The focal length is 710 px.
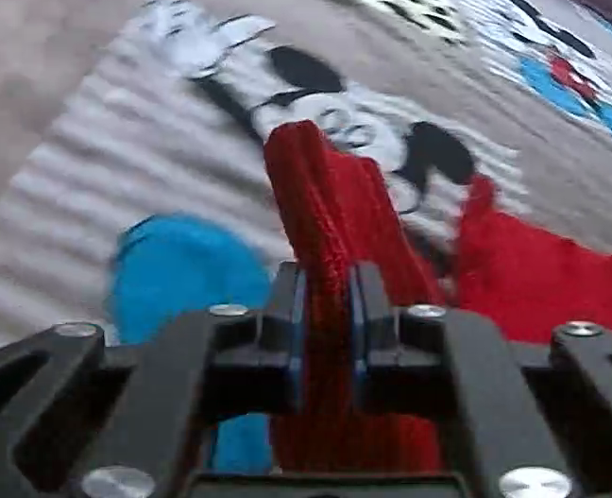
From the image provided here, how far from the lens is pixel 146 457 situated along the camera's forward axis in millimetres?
69

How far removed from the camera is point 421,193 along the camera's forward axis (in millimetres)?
418

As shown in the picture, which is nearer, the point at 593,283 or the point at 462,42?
the point at 593,283

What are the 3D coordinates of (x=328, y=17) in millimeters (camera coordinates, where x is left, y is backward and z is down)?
(-18, -558, -189)

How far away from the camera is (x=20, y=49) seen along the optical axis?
0.34 m

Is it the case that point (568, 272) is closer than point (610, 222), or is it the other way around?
point (568, 272)

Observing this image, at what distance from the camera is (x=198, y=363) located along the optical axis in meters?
0.09

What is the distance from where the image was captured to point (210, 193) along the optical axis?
1.100 feet

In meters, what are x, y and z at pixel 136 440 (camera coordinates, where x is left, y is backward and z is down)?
(0.018, -0.072, 0.021)

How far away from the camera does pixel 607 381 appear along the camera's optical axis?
8.1 centimetres

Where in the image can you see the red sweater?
[333, 208]

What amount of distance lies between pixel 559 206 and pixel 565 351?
0.43 m

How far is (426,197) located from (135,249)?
0.19 m

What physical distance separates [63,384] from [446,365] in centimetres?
4.9

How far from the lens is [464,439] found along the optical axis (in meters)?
0.07

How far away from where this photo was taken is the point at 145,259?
0.29 m

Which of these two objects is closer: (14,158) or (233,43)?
(14,158)

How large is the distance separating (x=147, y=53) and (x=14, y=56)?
3.42 inches
